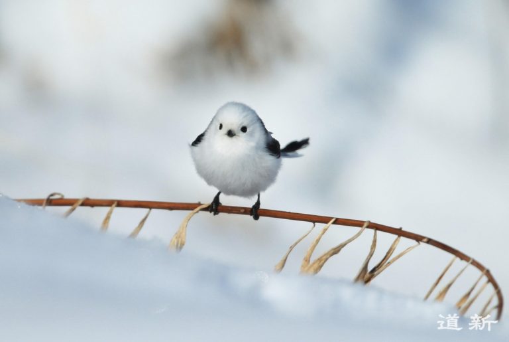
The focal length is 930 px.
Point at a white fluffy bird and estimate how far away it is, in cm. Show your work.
Position in the image: (240, 154)
Endpoints: (219, 109), (258, 216)
Apparent size = √((258 - 219)² + (216 - 109)²) = 114 px
True size ≈ 7.8 cm
Distance from the camera = focal length × true size / apparent size = 930 × 7.8 / 114 = 63.6 cm
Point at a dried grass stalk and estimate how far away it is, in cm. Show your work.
Position in the image: (331, 253)
Endpoints: (305, 273), (368, 224)
Apparent size = √((368 - 305)² + (273 - 224)²) = 80 px
True size ≈ 4.2 cm
Distance from the camera = focal length × true size / apparent size = 930 × 4.2 / 80 = 48.8 cm
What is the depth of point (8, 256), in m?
0.455
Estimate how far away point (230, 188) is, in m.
0.638
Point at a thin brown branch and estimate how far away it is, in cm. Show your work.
Position in the image: (289, 218)
Endpoints: (20, 201), (491, 274)
Apparent size = √((491 - 20)² + (274 - 201)²) = 477 px
True size ≈ 26.4 cm
Distance from the camera = focal length × true size / apparent size = 930 × 26.4 / 477 = 51.5 cm
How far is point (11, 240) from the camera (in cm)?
46.7
